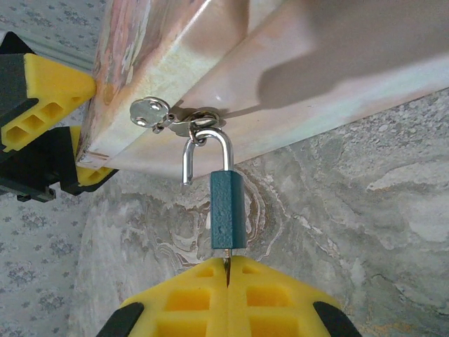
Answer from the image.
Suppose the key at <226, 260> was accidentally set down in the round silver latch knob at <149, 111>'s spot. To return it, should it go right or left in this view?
right

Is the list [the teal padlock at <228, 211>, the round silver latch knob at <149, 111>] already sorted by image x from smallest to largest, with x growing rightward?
no

